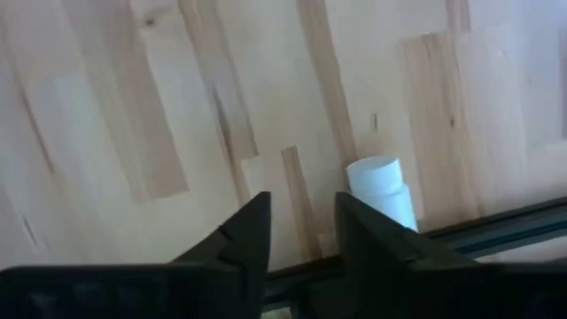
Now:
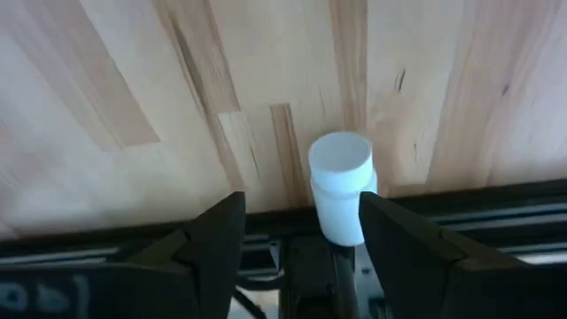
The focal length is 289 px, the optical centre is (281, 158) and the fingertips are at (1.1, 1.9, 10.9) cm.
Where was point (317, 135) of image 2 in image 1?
[321, 176]
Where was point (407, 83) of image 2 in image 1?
[380, 125]
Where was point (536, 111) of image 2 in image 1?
[484, 138]
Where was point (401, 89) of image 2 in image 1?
[377, 130]
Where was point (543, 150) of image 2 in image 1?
[509, 176]
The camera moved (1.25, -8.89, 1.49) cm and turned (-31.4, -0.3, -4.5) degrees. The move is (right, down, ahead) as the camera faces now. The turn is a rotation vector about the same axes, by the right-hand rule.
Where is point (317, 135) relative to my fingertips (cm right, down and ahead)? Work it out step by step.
Match in image 1: (321, 176)
Lens distortion: small
Corrected for the turn = (321, 176) rotated by (31.4, 0.3, 4.5) degrees = (333, 9)
Parallax in y = 9 - 135 = -126 px
Pixels from centre = 9 - 158 = -149 px
Depth = (focal length · move down - pixels from centre · move ahead) / parallax = (289 · (-8.89) - (-149) · 1.49) / (-126) = (-2569.21 - (-222.01)) / (-126) = -2347.2 / (-126) = 18.6 cm
Right of the camera = (x - centre x) · depth / focal length = (317 - 281) · 18.6 / 289 = 2.3 cm
Down from the camera = (y - centre y) · depth / focal length = (135 - 158) · 18.6 / 289 = -1.5 cm
Offset = (right, down, depth) - fingertips = (2.3, -1.5, 18.6) - (1.1, 1.9, 10.9) = (1.2, -3.4, 7.7) cm
Would closing now pinch that exact spot? no
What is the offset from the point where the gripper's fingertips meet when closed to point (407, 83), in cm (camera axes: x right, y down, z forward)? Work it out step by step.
Match in image 1: (380, 125)
Lens distortion: small
Corrected for the turn = (380, 125) rotated by (31.4, 0.3, 4.5) degrees = (417, -56)
Parallax in y = -56 - 83 = -139 px
Pixels from centre = -56 - 158 = -214 px
Depth = (focal length · move down - pixels from centre · move ahead) / parallax = (289 · (-8.89) - (-214) · 1.49) / (-139) = (-2569.21 - (-318.86)) / (-139) = -2250.35 / (-139) = 16.2 cm
Right of the camera = (x - centre x) · depth / focal length = (407 - 281) · 16.2 / 289 = 7.1 cm
Down from the camera = (y - centre y) · depth / focal length = (83 - 158) · 16.2 / 289 = -4.2 cm
Offset = (right, down, depth) - fingertips = (7.1, -4.2, 16.2) - (1.1, 1.9, 10.9) = (6.0, -6.1, 5.3) cm
Would closing now pinch that exact spot? no
